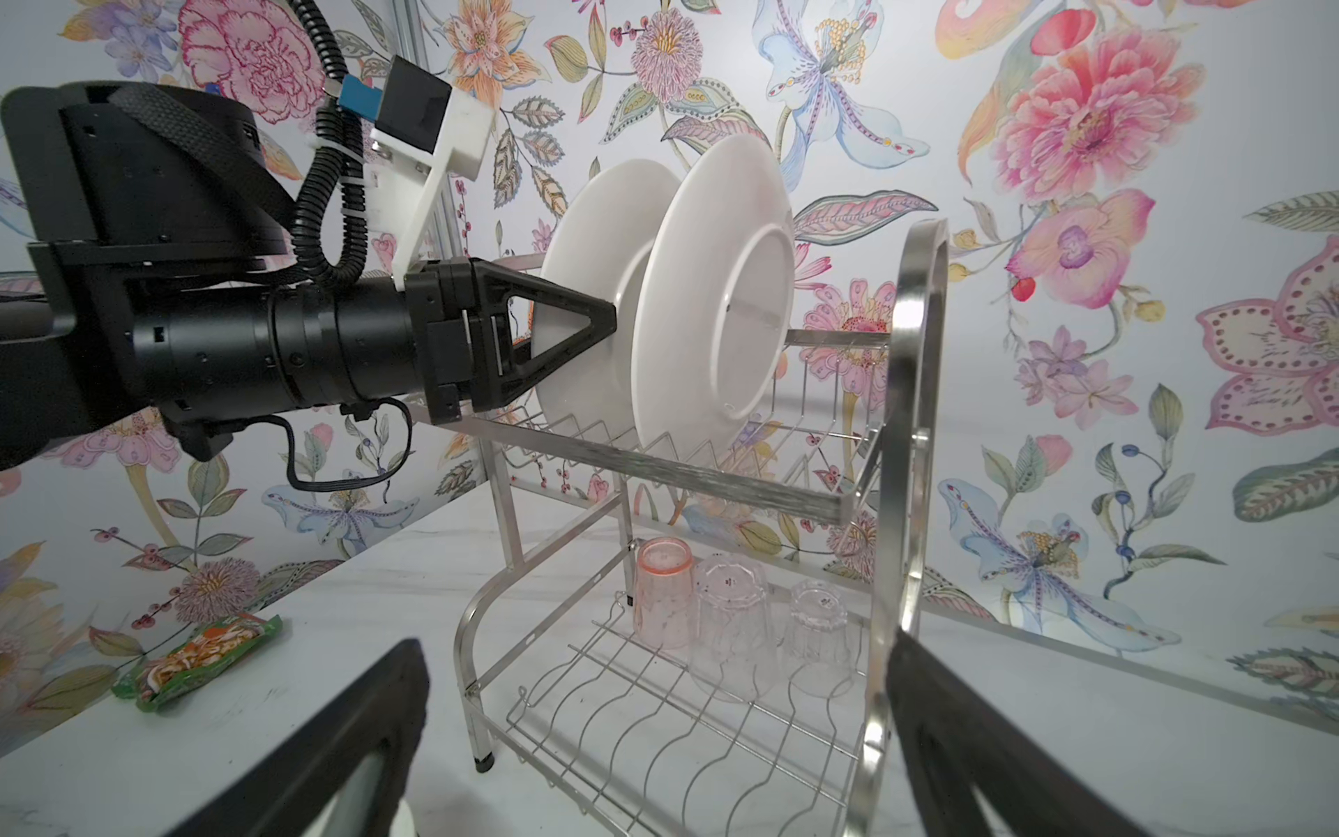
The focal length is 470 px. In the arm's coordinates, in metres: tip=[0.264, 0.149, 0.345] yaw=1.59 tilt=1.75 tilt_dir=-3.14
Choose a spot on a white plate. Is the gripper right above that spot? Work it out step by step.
White plate: at (602, 217)
Spot straight below the gripper: below the image
Error right in the image ≈ -0.018 m
Error up in the image ≈ 0.215 m
Image right, in the arm's axes = (cos(yaw), sin(yaw)) = (cos(1.59), sin(1.59)) = (-0.019, 1.000)
Image up, in the arm's axes = (-sin(yaw), cos(yaw)) = (-1.000, -0.019)
Move = error right × image right + error up × image up = -0.018 × (-0.019, 1.000) + 0.215 × (-1.000, -0.019) = (-0.215, -0.022) m
Goal = tip + move = (0.264, 0.149) + (-0.215, -0.022) = (0.049, 0.127) m
Length of the move = √((-0.215)² + (-0.022)²) = 0.216 m
Lined up (within 0.02 m)? 0.216 ≥ 0.02, so no
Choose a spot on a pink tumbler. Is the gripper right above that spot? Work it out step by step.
Pink tumbler: at (663, 593)
Spot straight below the gripper: below the image
Error right in the image ≈ 0.001 m
Error up in the image ≈ 0.307 m
Image right, in the arm's axes = (cos(yaw), sin(yaw)) = (cos(1.59), sin(1.59)) = (-0.019, 1.000)
Image up, in the arm's axes = (-sin(yaw), cos(yaw)) = (-1.000, -0.019)
Move = error right × image right + error up × image up = 0.001 × (-0.019, 1.000) + 0.307 × (-1.000, -0.019) = (-0.307, -0.005) m
Goal = tip + move = (0.264, 0.149) + (-0.307, -0.005) = (-0.043, 0.144) m
Length of the move = √((-0.307)² + (-0.005)²) = 0.307 m
Lined up (within 0.02 m)? 0.307 ≥ 0.02, so no
